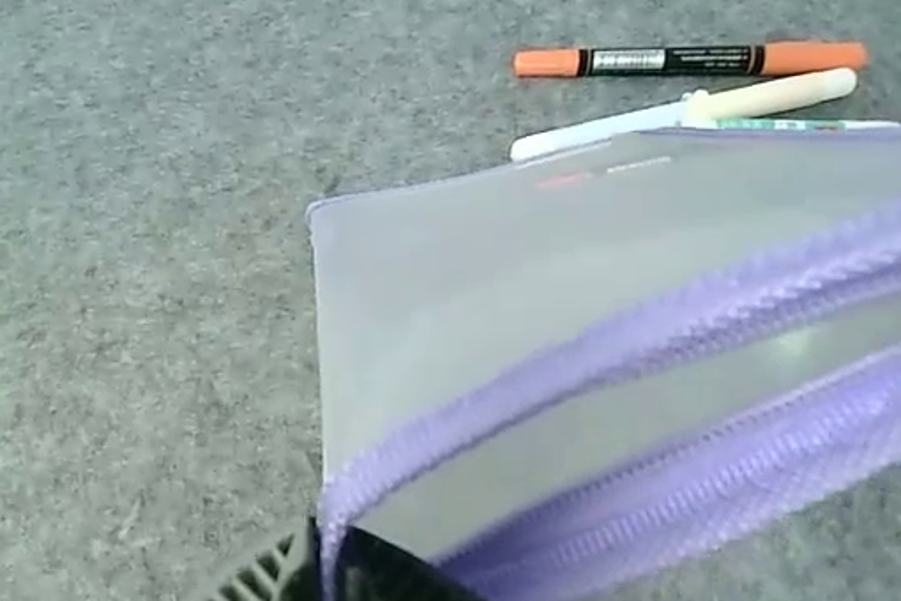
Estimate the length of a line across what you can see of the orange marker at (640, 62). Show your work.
Real size ≈ 14.3 cm
Edge pixels: (514, 67), (866, 55)
Size in pixels = sqrt((866 - 514)^2 + (67 - 55)^2) = 352 px
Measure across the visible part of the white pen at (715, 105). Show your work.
Real size ≈ 14.1 cm
Edge pixels: (512, 144), (856, 79)
Size in pixels = sqrt((856 - 512)^2 + (144 - 79)^2) = 350 px
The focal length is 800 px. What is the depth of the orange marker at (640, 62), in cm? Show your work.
Distance = focal length * real size / size in pixels = 800 * 14.3 / 352 = 32.5 cm
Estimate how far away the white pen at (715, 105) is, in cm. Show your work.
Distance = focal length * real size / size in pixels = 800 * 14.1 / 350 = 32.2 cm
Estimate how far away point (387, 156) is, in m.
0.322
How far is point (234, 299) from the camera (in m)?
0.297
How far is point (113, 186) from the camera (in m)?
0.321
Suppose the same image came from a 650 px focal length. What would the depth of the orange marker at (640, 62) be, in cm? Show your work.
Distance = focal length * real size / size in pixels = 650 * 14.3 / 352 = 26.4 cm
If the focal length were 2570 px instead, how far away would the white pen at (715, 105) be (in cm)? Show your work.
Distance = focal length * real size / size in pixels = 2570 * 14.1 / 350 = 103.5 cm
